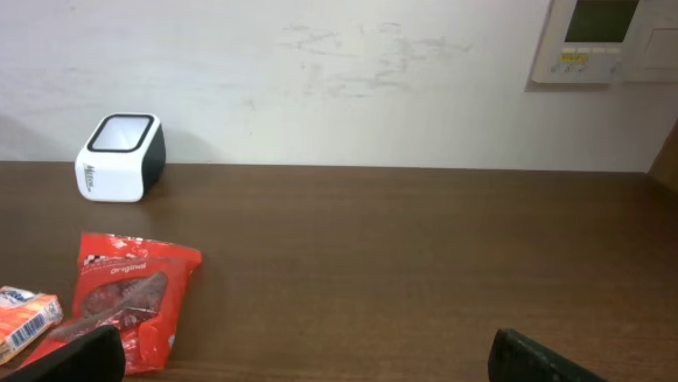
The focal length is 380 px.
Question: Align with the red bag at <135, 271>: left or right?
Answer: Left!

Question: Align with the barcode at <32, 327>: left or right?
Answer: Left!

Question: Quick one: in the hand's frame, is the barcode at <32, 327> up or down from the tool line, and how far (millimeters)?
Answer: It's 135mm down in the gripper's frame.

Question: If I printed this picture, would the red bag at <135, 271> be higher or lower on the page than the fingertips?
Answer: In the picture, the red bag at <135, 271> appears higher than the fingertips.

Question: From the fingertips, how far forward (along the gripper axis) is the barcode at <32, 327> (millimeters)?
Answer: Close to 154mm.

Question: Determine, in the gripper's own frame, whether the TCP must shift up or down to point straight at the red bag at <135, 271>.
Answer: You'd move down.

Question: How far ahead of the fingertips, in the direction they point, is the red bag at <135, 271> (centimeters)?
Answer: 20.4cm ahead.

